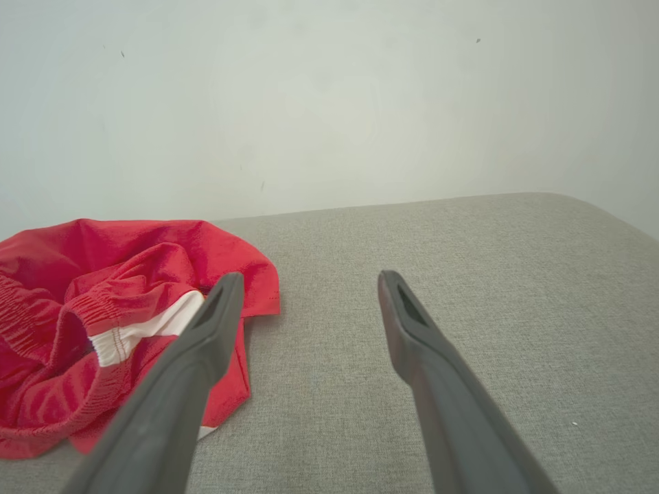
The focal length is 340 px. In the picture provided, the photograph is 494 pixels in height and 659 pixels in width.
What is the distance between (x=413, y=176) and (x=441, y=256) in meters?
0.342

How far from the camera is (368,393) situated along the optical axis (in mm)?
210

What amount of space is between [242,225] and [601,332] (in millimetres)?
401

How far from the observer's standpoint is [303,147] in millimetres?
623

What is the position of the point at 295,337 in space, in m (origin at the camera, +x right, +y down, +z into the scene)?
(-0.026, 0.070, 0.254)

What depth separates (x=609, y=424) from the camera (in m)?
0.182

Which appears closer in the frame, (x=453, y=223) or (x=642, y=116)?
(x=453, y=223)

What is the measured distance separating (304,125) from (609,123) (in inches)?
21.04

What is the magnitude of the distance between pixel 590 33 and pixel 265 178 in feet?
1.917

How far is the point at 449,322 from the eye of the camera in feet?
0.836

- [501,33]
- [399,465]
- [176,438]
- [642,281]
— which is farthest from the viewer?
[501,33]

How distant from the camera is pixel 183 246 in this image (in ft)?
0.905

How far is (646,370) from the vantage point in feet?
0.682

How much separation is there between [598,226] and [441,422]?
1.426ft

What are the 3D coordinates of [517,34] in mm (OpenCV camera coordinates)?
(296, -335, 544)

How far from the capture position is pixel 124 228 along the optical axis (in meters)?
0.274

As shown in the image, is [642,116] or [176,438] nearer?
[176,438]

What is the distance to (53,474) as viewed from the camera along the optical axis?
18.2cm

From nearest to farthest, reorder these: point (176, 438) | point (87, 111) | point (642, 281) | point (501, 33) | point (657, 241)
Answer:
point (176, 438) → point (642, 281) → point (657, 241) → point (501, 33) → point (87, 111)

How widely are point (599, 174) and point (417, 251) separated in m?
0.521

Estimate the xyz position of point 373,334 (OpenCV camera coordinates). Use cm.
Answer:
(3.3, 6.7, 25.1)

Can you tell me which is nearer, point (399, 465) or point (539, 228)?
point (399, 465)

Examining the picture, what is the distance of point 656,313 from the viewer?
0.249 meters
